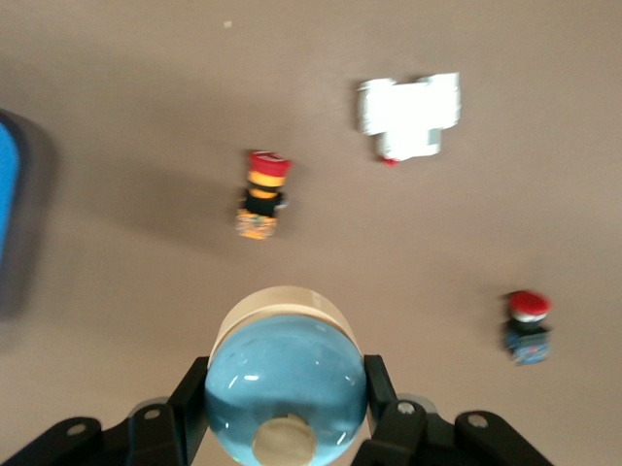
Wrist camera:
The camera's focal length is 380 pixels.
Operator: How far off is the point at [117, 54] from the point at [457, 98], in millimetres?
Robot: 303
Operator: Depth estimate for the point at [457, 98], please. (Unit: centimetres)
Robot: 34.7
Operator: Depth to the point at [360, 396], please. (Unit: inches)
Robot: 4.9
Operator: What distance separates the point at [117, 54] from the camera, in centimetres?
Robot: 31.7
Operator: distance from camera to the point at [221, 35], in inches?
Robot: 12.5
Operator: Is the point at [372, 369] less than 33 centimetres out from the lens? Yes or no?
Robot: Yes
